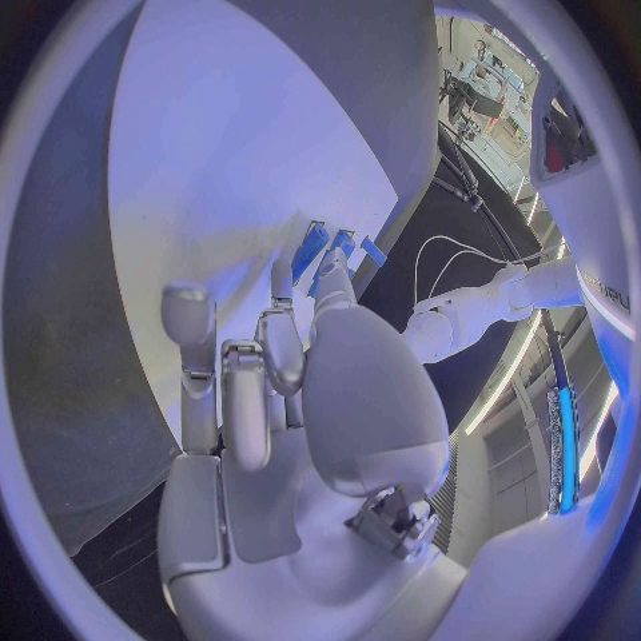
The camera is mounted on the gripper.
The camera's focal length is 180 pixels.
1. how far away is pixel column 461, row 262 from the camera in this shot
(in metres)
Roughly 0.586 metres from the viewpoint.
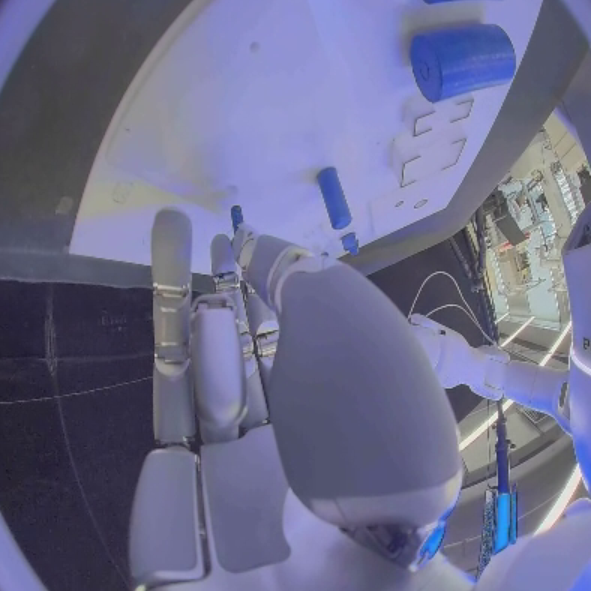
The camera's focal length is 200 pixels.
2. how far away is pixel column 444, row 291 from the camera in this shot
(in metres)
Roughly 0.683 metres from the viewpoint.
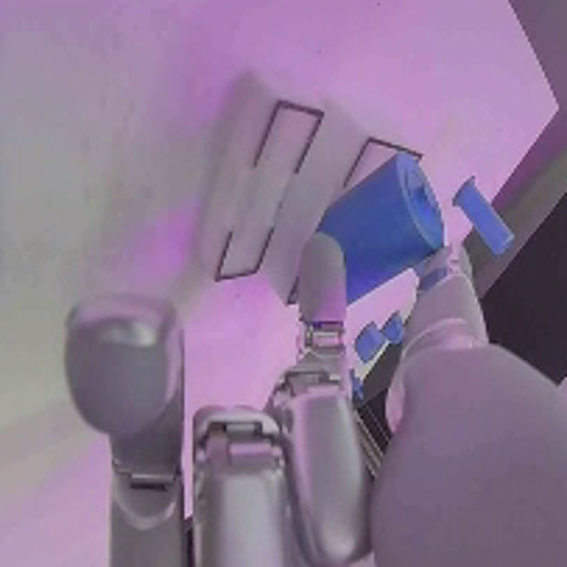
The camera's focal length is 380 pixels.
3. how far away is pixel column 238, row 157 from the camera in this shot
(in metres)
Roughly 0.116 metres from the viewpoint.
